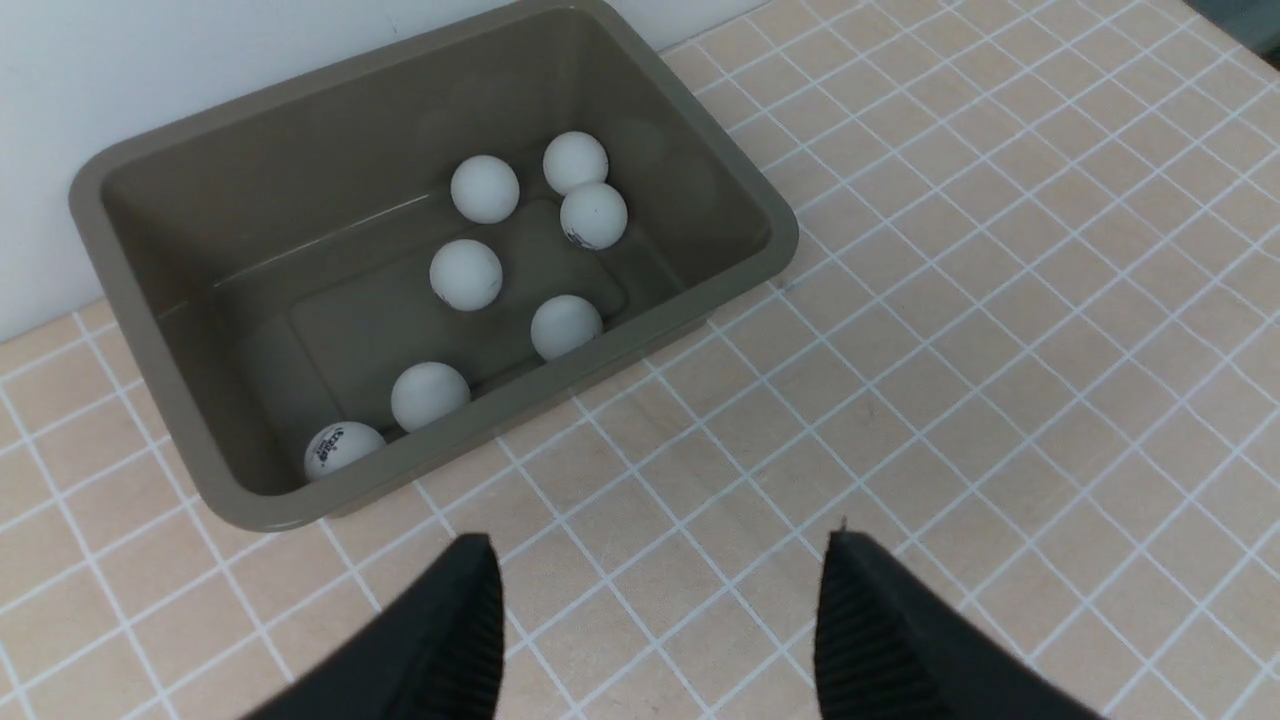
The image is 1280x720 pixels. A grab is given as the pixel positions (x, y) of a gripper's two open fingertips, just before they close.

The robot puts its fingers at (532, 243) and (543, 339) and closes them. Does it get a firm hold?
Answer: No

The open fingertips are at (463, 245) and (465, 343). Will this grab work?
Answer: Yes

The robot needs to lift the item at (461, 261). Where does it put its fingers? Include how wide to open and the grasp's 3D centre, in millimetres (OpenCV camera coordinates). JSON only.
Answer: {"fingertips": [[405, 272], [524, 325]], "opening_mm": 77, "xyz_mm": [-102, -42, 515]}

